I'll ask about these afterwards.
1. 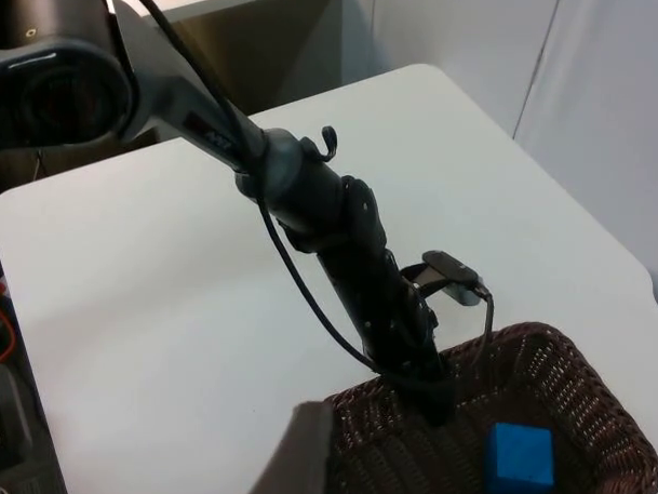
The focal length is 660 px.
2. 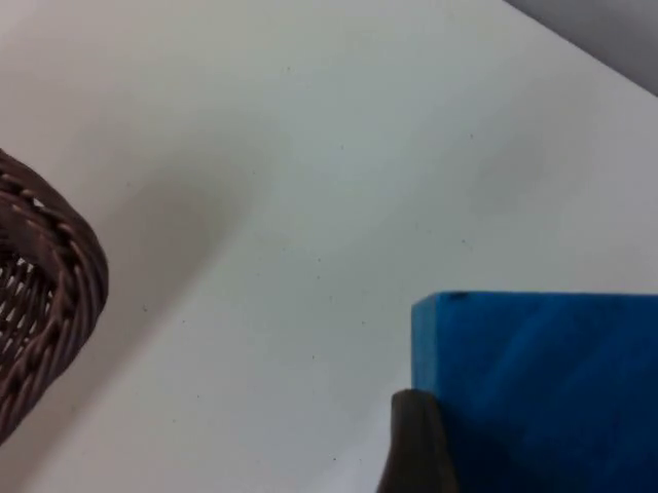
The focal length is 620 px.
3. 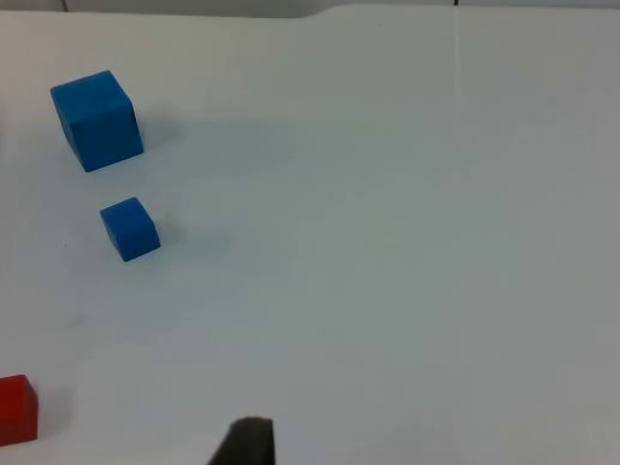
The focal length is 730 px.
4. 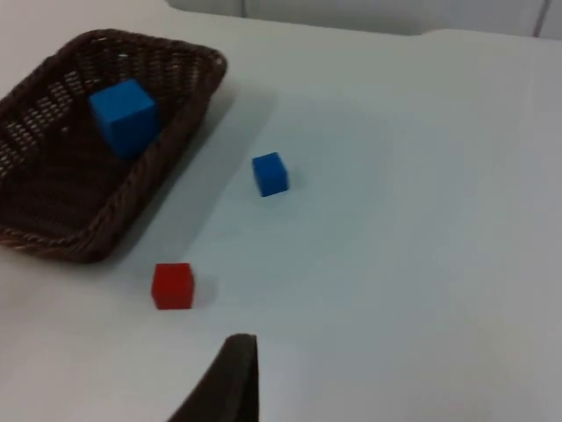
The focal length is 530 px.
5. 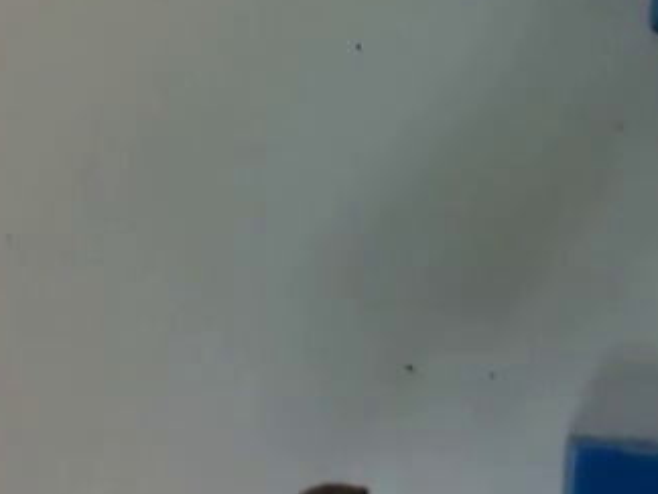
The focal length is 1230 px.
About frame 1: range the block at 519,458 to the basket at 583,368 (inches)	4.9
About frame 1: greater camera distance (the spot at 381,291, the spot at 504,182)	spot at 504,182
